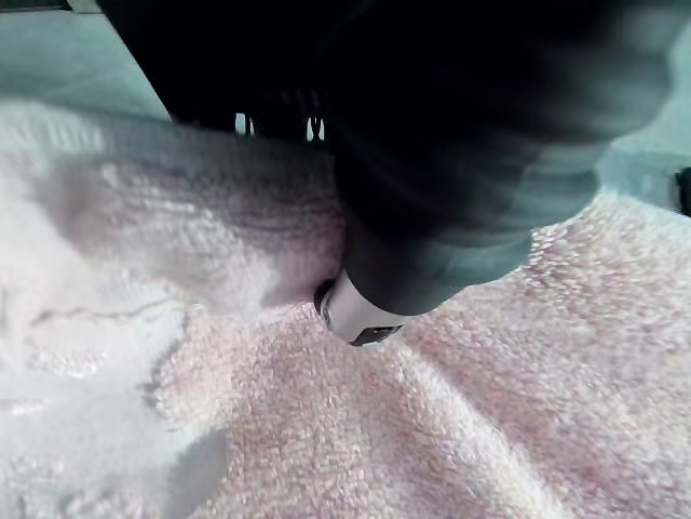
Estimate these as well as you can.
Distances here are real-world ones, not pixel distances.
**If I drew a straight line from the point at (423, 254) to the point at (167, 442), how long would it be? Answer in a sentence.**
Between the point at (423, 254) and the point at (167, 442), the distance is 16.4 cm.

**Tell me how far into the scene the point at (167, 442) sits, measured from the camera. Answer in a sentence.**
The point at (167, 442) lies at roughly 16.2 cm from the camera.

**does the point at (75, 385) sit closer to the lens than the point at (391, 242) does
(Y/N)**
N

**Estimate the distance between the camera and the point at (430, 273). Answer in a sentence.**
Along the camera's viewing axis, the point at (430, 273) is 8.5 cm out.

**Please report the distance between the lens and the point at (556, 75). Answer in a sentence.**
From the viewpoint of this photo, the point at (556, 75) is 4.4 cm away.

